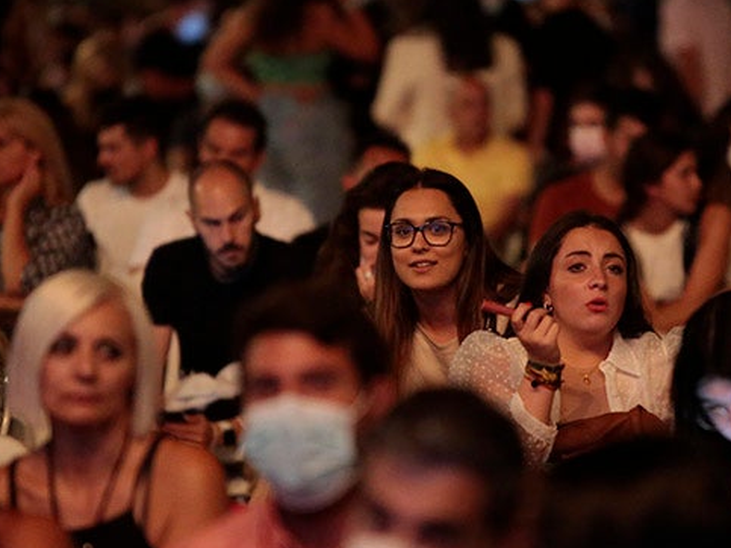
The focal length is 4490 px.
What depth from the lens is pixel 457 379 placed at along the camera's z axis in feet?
37.4

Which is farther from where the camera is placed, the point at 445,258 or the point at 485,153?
the point at 485,153

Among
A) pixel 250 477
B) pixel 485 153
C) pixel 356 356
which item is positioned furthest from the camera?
pixel 485 153

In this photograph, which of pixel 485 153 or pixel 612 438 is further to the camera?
pixel 485 153

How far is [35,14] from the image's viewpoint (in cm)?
3111

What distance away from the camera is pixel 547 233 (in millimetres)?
12044

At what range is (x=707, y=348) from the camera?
9353 mm

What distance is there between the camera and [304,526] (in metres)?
7.79

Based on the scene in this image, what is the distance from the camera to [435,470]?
6.56m

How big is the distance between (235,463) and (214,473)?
399 cm

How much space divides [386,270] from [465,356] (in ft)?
4.21

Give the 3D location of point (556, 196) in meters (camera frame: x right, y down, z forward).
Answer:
(0.77, -0.32, 18.18)

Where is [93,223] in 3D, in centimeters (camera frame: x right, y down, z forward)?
(-110, -20, 1808)

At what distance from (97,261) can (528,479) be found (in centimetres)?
1093

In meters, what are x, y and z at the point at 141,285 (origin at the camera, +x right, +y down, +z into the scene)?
(-0.77, 0.04, 15.53)

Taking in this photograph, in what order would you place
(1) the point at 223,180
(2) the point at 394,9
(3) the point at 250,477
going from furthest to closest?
1. (2) the point at 394,9
2. (1) the point at 223,180
3. (3) the point at 250,477

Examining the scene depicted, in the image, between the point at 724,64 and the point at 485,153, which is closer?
the point at 485,153

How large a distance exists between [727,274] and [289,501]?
29.6 feet

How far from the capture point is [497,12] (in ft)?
84.3

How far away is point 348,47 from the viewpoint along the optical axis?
22018 mm

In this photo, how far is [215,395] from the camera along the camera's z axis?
520 inches

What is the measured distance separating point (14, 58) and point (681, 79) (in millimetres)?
4797

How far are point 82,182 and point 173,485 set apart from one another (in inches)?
430
